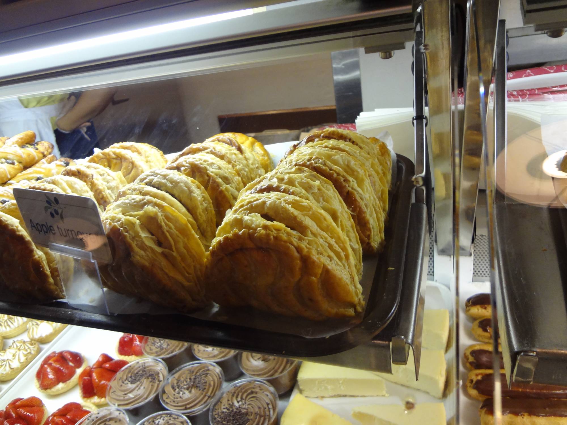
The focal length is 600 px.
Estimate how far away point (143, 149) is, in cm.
59.6
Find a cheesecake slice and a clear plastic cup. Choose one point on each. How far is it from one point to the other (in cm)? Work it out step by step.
Cheesecake slice: at (338, 380), depth ≈ 72.2 cm
Clear plastic cup: at (270, 369), depth ≈ 75.0 cm
Difference in the image plane ≈ 8.2 cm
Depth difference = 75.0 − 72.2 = 2.8 cm
Total distance = √(difference in the image plane² + depth difference²) = √(8.2² + 2.8²) = 8.7 cm
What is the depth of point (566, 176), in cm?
50.0
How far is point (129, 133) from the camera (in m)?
0.59
